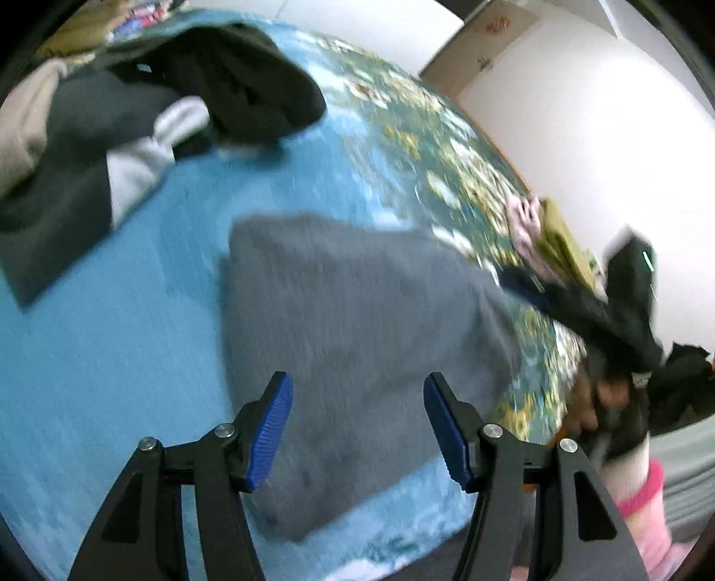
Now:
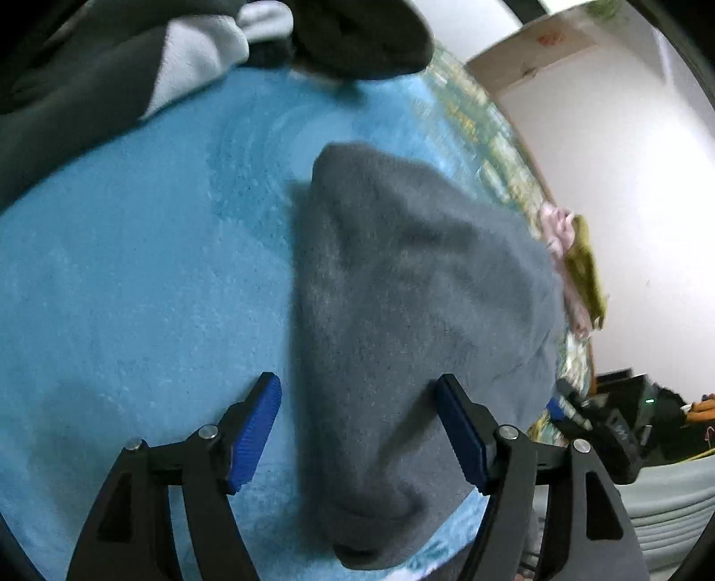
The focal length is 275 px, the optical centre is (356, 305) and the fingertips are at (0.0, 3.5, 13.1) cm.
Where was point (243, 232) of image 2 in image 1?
[190, 302]
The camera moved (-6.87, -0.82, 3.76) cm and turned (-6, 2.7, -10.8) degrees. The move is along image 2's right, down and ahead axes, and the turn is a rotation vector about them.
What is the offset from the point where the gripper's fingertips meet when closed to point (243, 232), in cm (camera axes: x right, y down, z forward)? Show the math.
Match in image 1: (190, 302)
Lens distortion: too large to triangulate
Estimated depth: about 12.5 cm
Right of the camera: about -5.6 cm
Down from the camera: about -3.6 cm
Offset = (right, down, depth) - fingertips = (-5.6, -3.6, 12.5) - (0.0, 3.5, 13.1) = (-5.6, -7.1, -0.6) cm
Between the fingers? no
